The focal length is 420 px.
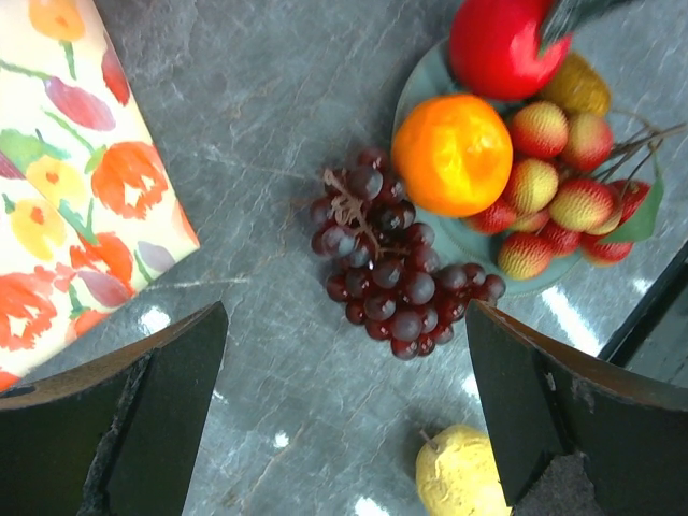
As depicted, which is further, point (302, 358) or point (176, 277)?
point (302, 358)

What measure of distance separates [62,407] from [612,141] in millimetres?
341

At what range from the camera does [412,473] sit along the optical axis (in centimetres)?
34.8

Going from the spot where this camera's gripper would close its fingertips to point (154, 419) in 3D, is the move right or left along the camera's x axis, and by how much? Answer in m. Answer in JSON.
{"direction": "left", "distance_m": 0.043}

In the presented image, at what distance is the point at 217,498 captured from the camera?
0.963ft

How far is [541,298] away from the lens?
1.259ft

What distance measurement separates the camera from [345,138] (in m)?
0.310

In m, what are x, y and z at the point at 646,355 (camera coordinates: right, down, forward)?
(0.310, 0.100, 0.436)

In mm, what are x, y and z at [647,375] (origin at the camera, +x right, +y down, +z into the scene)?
(312, 122, 437)

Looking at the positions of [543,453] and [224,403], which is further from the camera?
[224,403]

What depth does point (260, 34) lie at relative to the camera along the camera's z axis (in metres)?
0.284

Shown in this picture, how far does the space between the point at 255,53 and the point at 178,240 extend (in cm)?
13.7

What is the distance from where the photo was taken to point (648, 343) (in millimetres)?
437

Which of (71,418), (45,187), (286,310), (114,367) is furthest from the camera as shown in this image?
(286,310)

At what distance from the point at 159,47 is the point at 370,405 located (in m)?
0.291

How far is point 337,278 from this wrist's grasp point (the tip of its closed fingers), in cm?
13.9

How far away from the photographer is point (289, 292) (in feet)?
0.992

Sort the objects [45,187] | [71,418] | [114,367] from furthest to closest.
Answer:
1. [45,187]
2. [114,367]
3. [71,418]

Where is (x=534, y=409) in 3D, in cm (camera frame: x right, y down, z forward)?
(4.2, 3.4, 9.6)

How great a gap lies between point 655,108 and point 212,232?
1.459 ft

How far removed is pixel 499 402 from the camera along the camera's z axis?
4.66 inches

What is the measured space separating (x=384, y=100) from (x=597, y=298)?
282 mm

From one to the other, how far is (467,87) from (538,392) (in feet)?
0.868

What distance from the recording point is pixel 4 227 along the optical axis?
0.216m

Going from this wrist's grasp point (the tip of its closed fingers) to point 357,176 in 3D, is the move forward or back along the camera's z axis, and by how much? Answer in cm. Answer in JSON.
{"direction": "forward", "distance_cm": 9.8}

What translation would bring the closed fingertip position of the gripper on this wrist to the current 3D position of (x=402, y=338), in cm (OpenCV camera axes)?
(3.4, 3.0, 11.1)

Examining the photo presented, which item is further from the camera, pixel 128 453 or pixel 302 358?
pixel 302 358
